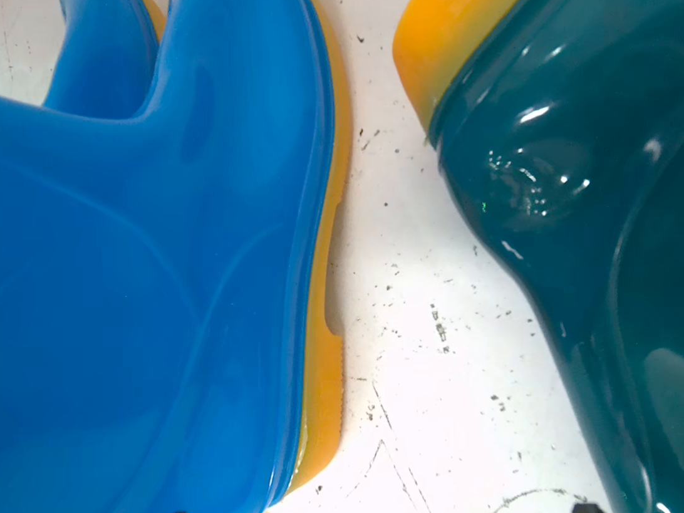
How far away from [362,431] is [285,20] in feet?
0.546

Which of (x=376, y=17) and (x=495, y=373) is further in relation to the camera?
(x=376, y=17)

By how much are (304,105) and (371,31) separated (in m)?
0.054

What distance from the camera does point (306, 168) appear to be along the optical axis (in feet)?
0.578

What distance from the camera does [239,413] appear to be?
156mm

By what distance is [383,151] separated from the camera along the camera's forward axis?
192 mm

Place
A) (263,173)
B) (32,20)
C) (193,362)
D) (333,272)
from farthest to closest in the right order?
1. (32,20)
2. (333,272)
3. (263,173)
4. (193,362)

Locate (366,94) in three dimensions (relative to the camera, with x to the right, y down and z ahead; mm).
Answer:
(13, -68, 200)

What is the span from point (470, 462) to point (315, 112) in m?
0.146

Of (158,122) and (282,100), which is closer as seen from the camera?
(158,122)

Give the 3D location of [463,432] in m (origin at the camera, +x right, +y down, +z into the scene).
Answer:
(0.049, 0.066, 0.161)

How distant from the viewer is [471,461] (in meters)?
0.158

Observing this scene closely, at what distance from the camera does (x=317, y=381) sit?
0.586ft

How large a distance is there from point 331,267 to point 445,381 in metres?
0.073

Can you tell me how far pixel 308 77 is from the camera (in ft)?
0.595

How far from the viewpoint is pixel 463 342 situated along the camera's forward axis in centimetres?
16.5

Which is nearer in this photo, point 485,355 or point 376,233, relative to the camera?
point 485,355

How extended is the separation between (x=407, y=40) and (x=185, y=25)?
0.101 meters

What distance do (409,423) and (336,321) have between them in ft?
0.180

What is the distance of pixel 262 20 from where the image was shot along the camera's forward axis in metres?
0.182

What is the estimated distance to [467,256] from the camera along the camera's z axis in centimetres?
16.7

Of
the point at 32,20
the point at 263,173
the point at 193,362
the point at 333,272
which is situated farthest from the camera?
the point at 32,20

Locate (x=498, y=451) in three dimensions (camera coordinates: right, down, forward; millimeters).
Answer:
(61, 70, 153)
